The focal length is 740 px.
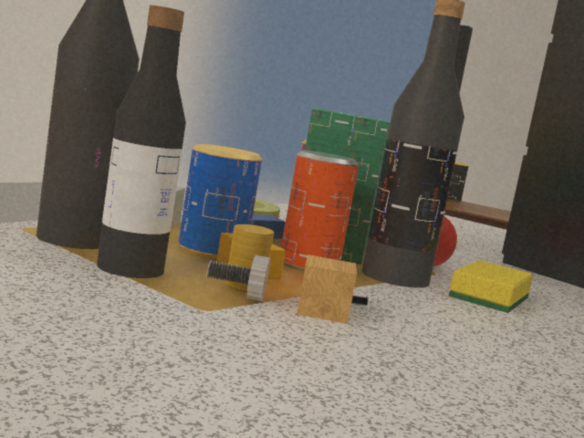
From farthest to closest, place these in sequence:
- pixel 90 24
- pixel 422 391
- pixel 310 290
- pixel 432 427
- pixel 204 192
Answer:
pixel 204 192 > pixel 90 24 > pixel 310 290 > pixel 422 391 > pixel 432 427

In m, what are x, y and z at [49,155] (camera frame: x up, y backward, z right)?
(0.060, -0.707, -0.230)

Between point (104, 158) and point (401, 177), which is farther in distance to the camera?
point (401, 177)

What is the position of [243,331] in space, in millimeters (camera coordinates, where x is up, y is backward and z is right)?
(-84, -557, -36)

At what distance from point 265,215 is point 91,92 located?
31.8cm

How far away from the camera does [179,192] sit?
2.907 ft

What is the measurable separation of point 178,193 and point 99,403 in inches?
19.73

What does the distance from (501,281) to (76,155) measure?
17.27 inches

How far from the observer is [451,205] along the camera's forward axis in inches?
78.30

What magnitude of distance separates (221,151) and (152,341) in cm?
29.0

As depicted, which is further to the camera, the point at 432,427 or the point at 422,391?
the point at 422,391

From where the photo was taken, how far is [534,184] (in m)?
1.006

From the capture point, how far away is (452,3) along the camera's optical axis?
764mm

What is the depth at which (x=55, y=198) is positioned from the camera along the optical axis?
70.5 centimetres

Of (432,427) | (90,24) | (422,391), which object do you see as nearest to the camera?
(432,427)

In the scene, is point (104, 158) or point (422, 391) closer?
point (422, 391)

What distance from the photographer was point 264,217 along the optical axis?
0.926 m

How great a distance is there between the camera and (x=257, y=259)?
63.4 centimetres

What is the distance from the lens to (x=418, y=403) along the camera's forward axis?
47.6 centimetres

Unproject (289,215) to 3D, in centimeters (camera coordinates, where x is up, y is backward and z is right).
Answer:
(0.3, -78.4, -0.2)

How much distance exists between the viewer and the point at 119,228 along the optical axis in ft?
2.097

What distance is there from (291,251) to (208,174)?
118mm

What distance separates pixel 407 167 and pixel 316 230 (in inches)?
4.53
